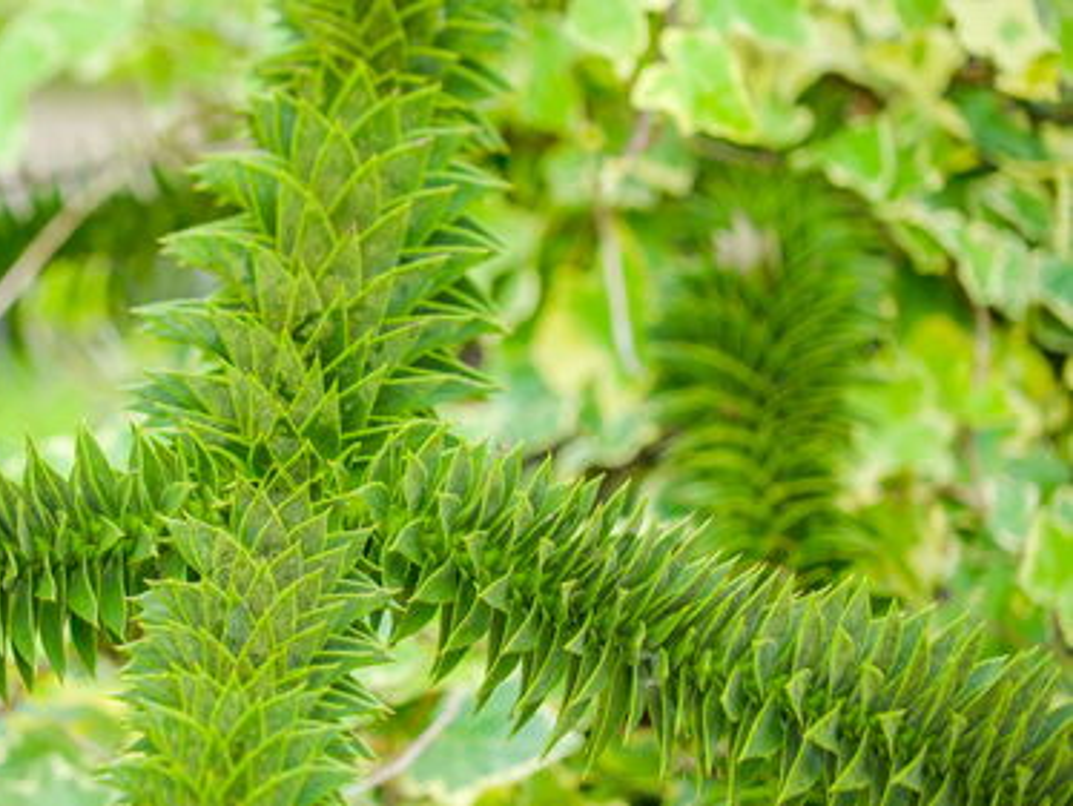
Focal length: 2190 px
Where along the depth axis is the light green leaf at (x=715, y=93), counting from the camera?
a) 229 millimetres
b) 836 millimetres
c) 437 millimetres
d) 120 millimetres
b)
